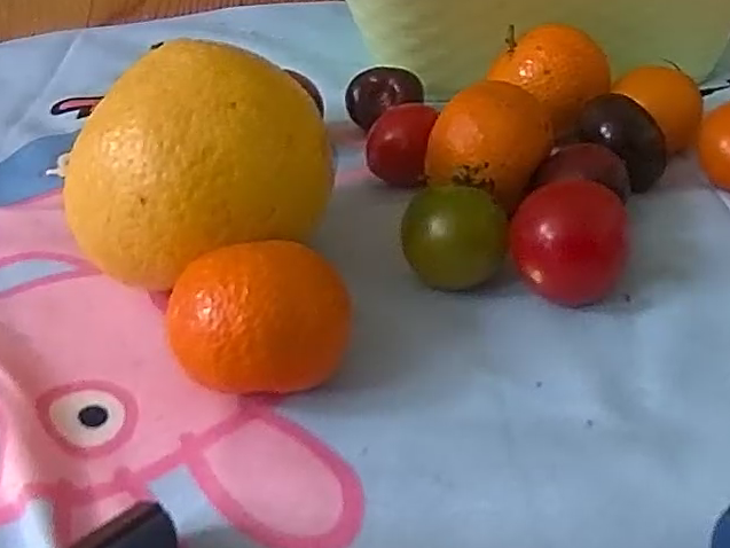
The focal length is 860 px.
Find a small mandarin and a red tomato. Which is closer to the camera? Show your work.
Small mandarin: at (260, 316), depth ~ 16.4 cm
Red tomato: at (570, 242), depth ~ 19.4 cm
Depths: 16.4 < 19.4
Closer to the camera: small mandarin
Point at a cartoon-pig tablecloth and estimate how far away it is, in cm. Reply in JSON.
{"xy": [550, 480], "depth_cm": 16.4}
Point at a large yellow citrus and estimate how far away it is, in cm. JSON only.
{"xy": [197, 162], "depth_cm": 17.4}
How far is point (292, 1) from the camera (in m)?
0.460
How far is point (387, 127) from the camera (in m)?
0.248
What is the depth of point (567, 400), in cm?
18.2
